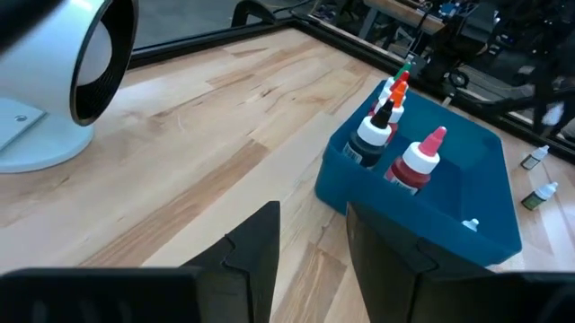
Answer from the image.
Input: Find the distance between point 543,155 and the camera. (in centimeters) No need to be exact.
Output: 51 cm
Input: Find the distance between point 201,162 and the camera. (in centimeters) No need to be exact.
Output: 30 cm
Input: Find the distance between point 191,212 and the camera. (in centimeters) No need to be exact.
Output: 26 cm
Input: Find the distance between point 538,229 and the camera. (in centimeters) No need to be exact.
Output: 39 cm
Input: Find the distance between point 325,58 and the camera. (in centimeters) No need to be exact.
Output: 65 cm
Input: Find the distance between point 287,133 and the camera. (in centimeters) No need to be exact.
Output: 39 cm
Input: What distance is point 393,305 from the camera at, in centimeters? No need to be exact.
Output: 7 cm
